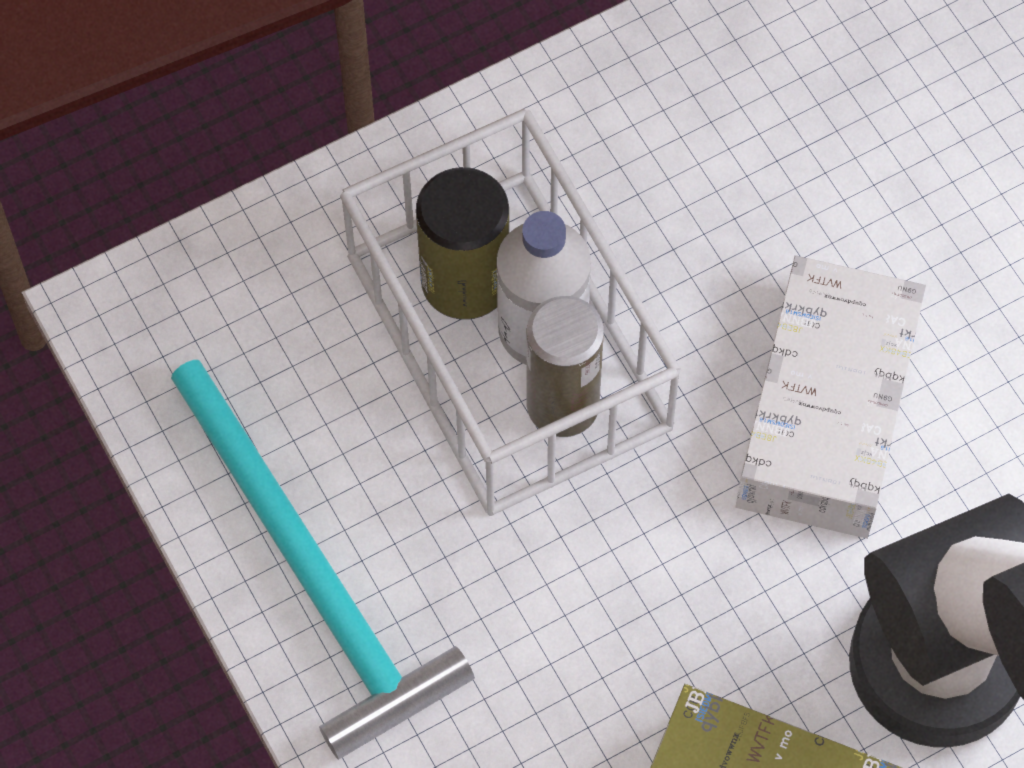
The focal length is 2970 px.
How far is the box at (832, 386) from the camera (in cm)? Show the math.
Real span ≈ 18.8 cm
Edge pixels: (801, 522), (859, 270)
Span in the image = √((859 - 801)² + (522 - 270)²) = 259 px
Distance from the camera = focal length × real span / span in the image = 2970 × 18.8 / 259 = 215.6 cm
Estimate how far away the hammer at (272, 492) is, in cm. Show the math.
Real span ≈ 31.1 cm
Edge pixels: (194, 360), (406, 718)
Span in the image = √((406 - 194)² + (718 - 360)²) = 416 px
Distance from the camera = focal length × real span / span in the image = 2970 × 31.1 / 416 = 222.0 cm
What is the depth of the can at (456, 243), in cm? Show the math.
Real span ≈ 6.1 cm
Edge pixels: (418, 245), (501, 242)
Span in the image = √((501 - 418)² + (245 - 242)²) = 83 px
Distance from the camera = focal length × real span / span in the image = 2970 × 6.1 / 83 = 218.3 cm
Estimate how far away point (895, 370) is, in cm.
210.8
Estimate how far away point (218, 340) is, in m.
2.19
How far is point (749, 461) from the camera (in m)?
2.08
